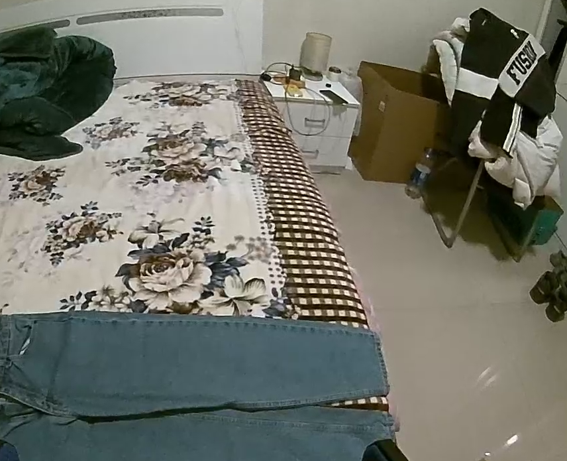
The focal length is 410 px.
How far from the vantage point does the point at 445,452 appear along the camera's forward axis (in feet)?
3.95

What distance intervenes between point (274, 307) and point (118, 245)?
0.42m

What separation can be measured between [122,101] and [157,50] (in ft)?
1.29

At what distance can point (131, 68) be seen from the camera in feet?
5.93

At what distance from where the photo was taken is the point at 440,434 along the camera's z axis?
4.113 feet

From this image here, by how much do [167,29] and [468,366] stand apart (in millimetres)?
1980

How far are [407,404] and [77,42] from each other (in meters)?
1.98

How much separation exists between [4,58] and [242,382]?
1533mm

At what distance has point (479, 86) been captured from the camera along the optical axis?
1632 mm

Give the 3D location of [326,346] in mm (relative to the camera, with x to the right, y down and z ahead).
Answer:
(94, 234, 820)

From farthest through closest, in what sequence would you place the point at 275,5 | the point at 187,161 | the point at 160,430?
the point at 275,5 → the point at 187,161 → the point at 160,430

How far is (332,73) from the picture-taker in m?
2.13

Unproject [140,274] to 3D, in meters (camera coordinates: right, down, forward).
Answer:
(-0.325, 0.096, 0.890)

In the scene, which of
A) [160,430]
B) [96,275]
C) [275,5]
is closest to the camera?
[160,430]

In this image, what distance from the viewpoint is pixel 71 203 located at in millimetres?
1054

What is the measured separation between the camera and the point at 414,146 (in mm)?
2135

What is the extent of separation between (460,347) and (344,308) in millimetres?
946

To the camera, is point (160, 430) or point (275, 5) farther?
point (275, 5)

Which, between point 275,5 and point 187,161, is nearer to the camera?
point 187,161

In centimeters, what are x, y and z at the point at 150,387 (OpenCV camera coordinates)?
(-24.2, 28.5, 68.1)

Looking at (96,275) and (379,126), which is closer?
(96,275)

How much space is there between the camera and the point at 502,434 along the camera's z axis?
1289 mm

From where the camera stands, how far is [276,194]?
3.920 ft
